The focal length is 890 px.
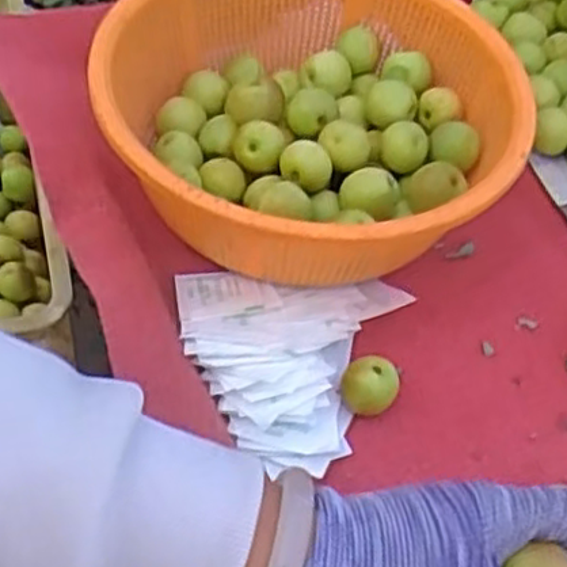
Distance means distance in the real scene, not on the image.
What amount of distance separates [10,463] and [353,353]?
0.884 ft

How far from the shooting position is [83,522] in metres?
0.282

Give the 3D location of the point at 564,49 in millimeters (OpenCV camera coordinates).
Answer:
(218, -180, 707)

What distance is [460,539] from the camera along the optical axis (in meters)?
0.312

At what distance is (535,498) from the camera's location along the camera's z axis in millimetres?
332

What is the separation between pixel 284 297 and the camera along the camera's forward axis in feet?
1.788

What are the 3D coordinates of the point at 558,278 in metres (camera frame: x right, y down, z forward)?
(0.182, -0.002, 0.594)

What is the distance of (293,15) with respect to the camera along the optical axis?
0.698 meters

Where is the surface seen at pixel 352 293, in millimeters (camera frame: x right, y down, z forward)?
(43, 7, 558)

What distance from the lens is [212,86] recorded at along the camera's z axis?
25.08 inches

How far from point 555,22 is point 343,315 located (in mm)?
353

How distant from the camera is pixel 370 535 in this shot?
0.306 metres

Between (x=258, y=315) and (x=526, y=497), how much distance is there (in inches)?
8.99

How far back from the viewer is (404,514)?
0.314 m

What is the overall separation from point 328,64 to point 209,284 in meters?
0.185

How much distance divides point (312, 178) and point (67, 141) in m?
0.169

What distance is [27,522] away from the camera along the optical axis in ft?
0.920

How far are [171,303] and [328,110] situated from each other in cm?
17.1
